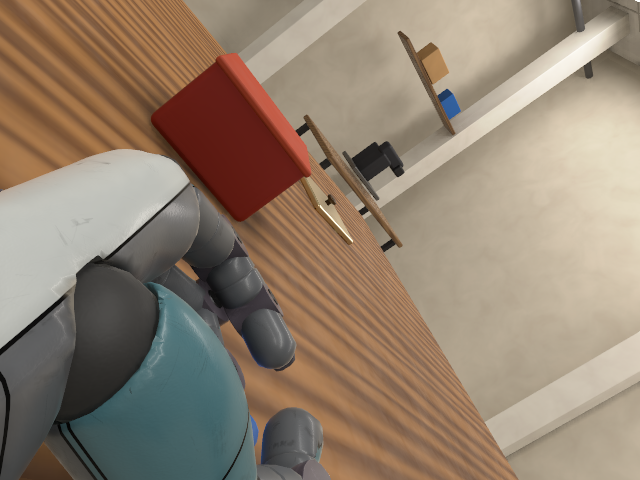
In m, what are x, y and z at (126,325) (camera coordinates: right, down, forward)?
(-0.035, 0.015, 0.090)

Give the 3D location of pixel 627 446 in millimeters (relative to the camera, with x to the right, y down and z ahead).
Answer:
(2580, 1733, 4185)

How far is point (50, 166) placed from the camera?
0.272 metres

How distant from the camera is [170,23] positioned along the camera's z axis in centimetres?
84.3

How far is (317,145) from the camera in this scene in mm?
6489

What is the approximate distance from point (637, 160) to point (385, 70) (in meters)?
2.990

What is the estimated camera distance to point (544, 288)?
5240 mm

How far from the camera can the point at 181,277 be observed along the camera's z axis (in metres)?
0.190

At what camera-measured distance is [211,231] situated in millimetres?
181

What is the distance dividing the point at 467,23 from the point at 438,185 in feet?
6.592

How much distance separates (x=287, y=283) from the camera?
516mm

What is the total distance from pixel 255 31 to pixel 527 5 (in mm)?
3383

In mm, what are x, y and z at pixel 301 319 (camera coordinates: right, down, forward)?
(-18, 77, 484)

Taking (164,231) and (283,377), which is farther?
(283,377)

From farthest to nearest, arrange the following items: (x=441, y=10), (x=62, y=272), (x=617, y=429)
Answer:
(x=441, y=10)
(x=617, y=429)
(x=62, y=272)

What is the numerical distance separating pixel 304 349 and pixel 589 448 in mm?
4840

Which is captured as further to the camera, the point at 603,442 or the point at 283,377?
the point at 603,442

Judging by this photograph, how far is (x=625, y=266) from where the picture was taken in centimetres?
493.5

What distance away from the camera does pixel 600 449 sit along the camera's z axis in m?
4.271

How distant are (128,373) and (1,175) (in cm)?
18.9

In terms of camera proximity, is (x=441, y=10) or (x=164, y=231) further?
(x=441, y=10)

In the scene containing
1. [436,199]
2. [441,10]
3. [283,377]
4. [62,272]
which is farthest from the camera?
[436,199]

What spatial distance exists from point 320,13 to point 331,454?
5.055 m
